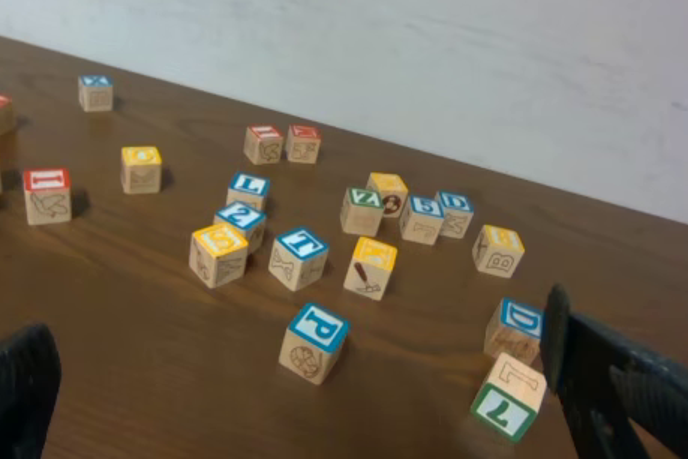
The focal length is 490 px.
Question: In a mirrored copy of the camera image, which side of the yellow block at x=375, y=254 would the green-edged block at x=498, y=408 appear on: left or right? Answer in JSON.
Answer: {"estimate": "left"}

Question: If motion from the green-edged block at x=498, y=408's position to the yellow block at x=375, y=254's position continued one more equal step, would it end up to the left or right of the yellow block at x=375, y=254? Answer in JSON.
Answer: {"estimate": "left"}

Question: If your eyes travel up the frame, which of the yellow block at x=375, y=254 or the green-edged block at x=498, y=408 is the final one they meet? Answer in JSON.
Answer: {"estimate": "the yellow block"}

